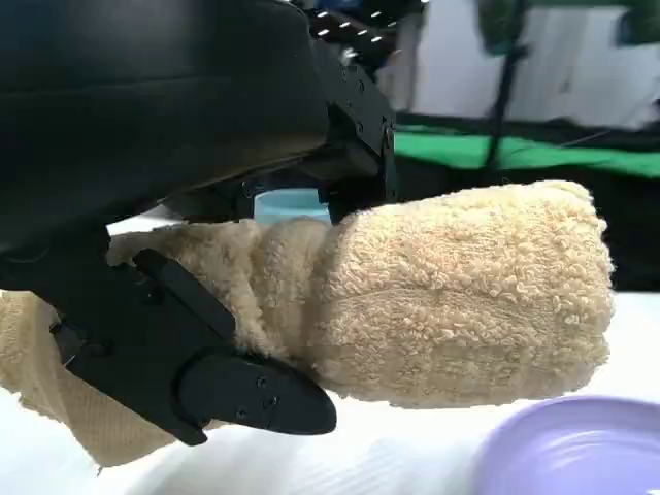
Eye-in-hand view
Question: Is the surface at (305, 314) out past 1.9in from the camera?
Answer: yes

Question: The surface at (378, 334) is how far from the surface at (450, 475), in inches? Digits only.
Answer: 6.4

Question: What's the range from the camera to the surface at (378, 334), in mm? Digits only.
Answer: 94

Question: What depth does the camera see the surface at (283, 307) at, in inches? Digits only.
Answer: 3.9

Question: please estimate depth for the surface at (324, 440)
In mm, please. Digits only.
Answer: 230

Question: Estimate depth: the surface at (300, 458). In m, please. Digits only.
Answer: 0.218

